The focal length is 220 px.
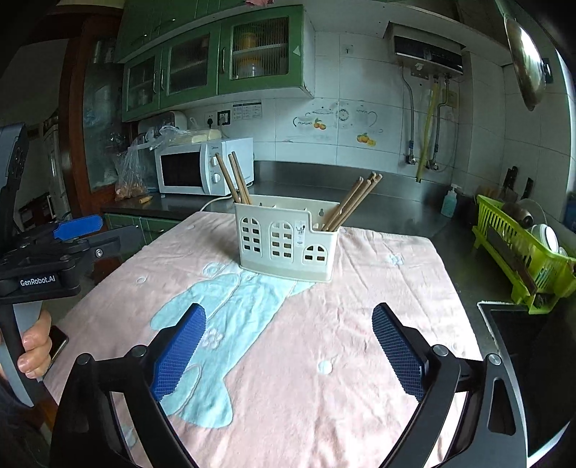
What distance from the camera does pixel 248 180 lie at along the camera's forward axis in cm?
111.1

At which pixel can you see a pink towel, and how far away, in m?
(324, 360), 0.276 m

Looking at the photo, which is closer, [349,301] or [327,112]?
[349,301]

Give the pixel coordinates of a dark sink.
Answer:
[522,342]

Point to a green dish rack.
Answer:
(522, 248)

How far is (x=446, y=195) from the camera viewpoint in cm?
84.0

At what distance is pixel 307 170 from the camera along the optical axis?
3.715 feet

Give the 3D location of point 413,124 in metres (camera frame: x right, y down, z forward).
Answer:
(0.636, -0.607, 0.862)

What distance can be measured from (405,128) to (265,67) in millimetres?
740

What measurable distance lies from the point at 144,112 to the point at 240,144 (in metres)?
0.62

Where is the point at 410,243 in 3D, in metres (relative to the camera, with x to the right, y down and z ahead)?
(0.355, -0.005, 0.567)

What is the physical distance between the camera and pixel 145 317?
1.053 ft

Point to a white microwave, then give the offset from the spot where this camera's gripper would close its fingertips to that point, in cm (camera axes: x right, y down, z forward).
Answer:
(203, 167), offset (-36.0, -37.2, 73.8)

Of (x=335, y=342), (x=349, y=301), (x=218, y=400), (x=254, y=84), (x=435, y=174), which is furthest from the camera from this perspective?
(x=435, y=174)

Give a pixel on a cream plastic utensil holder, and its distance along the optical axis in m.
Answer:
[284,241], 0.400 m

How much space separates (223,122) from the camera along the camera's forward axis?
3.652 feet

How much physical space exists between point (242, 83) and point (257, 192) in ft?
1.70

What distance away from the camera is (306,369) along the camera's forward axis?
10.40 inches

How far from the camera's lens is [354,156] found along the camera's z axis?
104.8 centimetres

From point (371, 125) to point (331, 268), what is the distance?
2.960 ft

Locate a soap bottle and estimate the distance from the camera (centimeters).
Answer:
(449, 201), 82.9 centimeters

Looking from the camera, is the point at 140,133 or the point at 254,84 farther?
the point at 140,133

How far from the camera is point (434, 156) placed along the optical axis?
0.89 metres
